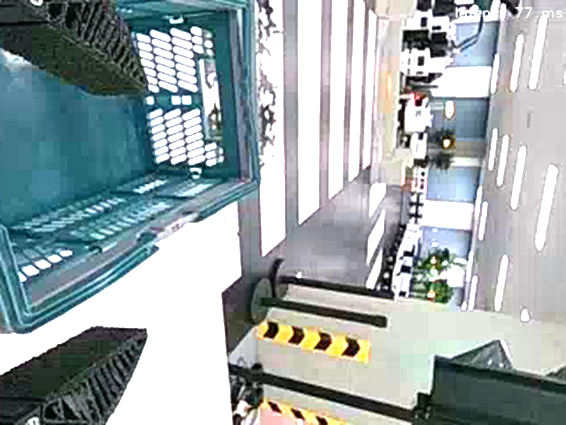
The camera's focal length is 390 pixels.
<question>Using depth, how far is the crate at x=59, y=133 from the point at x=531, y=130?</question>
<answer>8.30 m</answer>
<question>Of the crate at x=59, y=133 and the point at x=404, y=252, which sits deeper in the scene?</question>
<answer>Looks like the point at x=404, y=252.</answer>
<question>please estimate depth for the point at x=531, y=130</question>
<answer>The depth is 6.95 m.</answer>
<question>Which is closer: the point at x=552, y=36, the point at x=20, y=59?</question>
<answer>The point at x=20, y=59 sits closer.</answer>
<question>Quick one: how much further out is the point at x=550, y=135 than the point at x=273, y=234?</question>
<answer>Around 2.86 m, I think.</answer>
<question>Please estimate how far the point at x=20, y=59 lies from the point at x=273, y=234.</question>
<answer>Close to 2.53 m.</answer>
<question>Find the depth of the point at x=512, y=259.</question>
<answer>Estimated at 7.35 m.</answer>
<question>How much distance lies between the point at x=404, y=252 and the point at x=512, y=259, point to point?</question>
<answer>I'd say 3.26 m.</answer>
